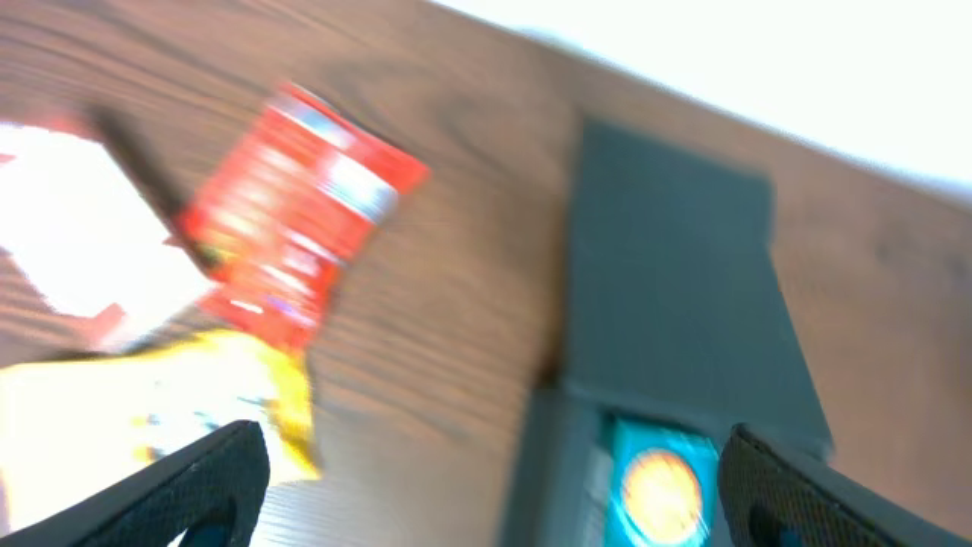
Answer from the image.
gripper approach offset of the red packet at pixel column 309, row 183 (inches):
10.4
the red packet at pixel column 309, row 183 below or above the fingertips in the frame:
above
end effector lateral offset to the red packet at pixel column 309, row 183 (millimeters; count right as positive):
-126
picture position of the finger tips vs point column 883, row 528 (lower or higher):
higher
